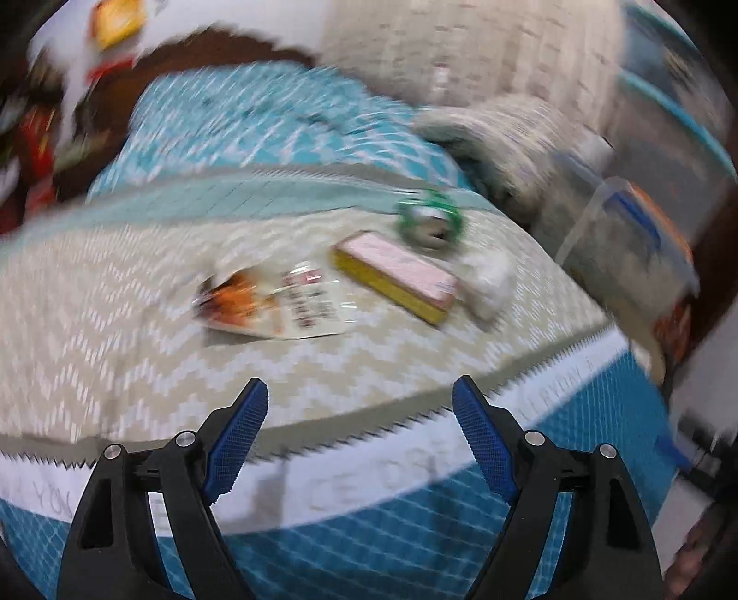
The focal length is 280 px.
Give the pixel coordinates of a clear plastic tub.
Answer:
(631, 249)

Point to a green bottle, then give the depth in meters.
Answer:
(429, 222), 0.311 meters

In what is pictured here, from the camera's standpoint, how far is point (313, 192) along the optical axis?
0.39 meters

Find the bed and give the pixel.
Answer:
(115, 322)

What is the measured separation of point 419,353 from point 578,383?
187mm

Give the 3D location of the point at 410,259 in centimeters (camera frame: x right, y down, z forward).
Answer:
(4.7, -4.9, 27.1)

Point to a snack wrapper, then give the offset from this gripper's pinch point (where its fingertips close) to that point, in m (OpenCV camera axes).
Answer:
(266, 302), offset (-0.075, -0.041, 0.086)

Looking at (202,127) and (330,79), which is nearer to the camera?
(202,127)

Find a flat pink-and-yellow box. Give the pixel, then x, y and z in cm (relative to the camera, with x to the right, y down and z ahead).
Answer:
(396, 279), at (3.0, -2.7, 24.6)

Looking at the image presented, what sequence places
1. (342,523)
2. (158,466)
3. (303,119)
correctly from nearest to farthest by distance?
(158,466) < (342,523) < (303,119)

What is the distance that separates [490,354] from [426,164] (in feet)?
1.74

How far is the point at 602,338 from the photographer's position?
11.49 inches

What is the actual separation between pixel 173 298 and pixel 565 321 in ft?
1.44

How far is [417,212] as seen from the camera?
1.034 ft

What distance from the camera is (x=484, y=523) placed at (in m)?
0.13

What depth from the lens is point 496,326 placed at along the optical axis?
26.0cm

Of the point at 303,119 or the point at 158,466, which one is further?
the point at 303,119

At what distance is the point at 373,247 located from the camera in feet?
0.89

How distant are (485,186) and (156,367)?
0.79 m

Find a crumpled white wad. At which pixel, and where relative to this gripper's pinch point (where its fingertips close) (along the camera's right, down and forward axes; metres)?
(490,284), offset (0.114, -0.058, 0.104)

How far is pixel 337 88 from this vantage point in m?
1.35

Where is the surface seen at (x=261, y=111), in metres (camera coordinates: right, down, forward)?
(-0.408, -0.803, 0.890)

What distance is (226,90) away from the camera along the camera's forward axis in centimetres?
107.5
